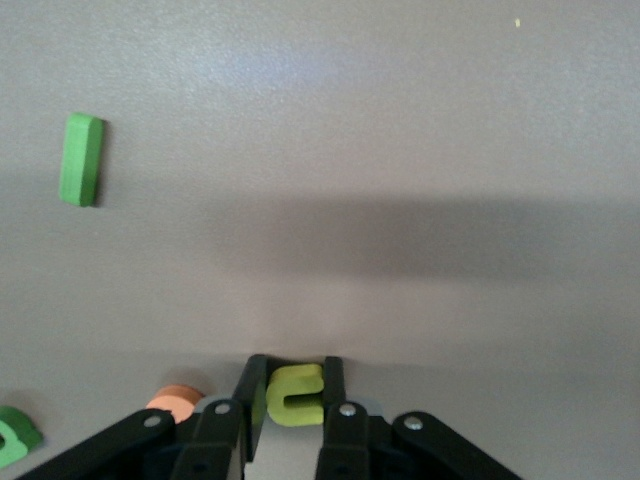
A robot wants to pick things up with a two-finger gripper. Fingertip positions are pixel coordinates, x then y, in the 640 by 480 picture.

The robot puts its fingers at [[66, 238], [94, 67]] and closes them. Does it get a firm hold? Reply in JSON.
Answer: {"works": true}

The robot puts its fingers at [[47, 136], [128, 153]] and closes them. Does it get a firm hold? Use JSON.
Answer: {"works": true}

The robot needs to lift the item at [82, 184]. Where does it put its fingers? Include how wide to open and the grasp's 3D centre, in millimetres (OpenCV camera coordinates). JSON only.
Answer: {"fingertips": [[42, 148], [127, 170]], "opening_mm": 32, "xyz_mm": [-86, -30, 139]}

